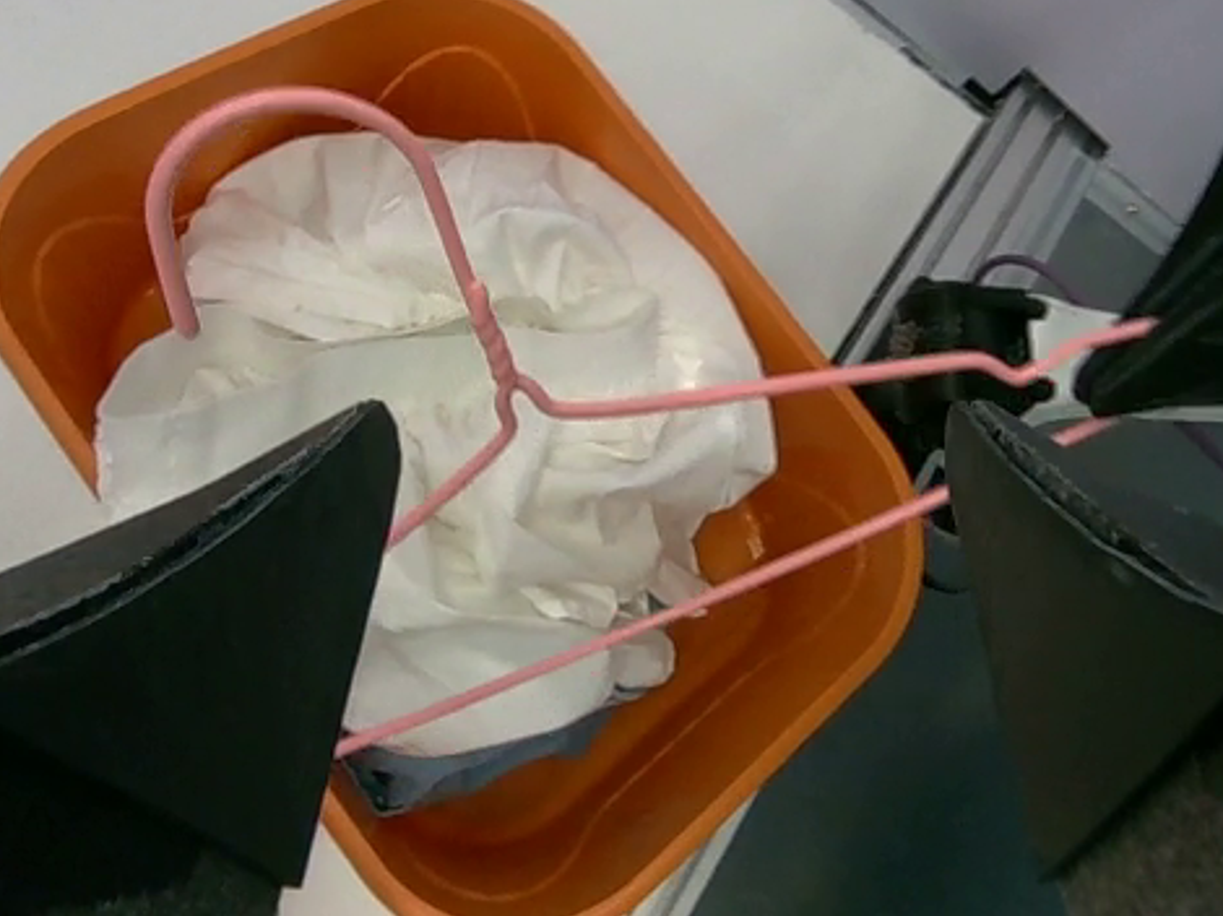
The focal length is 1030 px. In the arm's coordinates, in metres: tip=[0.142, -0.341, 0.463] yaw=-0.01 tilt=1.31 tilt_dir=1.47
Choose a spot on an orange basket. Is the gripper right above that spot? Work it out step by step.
Orange basket: at (568, 841)
Going straight down, the gripper lands at: (463, 627)
Error right in the picture ≈ 0.067 m
Error up in the picture ≈ -0.082 m
Picture right, in the arm's axes = (cos(yaw), sin(yaw)) = (cos(-0.01), sin(-0.01)) = (1.000, -0.010)
Picture up, in the arm's axes = (-sin(yaw), cos(yaw)) = (0.010, 1.000)
Move = error right * picture right + error up * picture up = 0.067 * (1.000, -0.010) + (-0.082) * (0.010, 1.000) = (0.066, -0.083) m
Target = tip + move = (0.142, -0.341) + (0.066, -0.083) = (0.208, -0.424) m
Distance to move = sqrt(0.066^2 + (-0.083)^2) = 0.106 m
Lined up (within 0.02 m)? 0.106 >= 0.02, so no
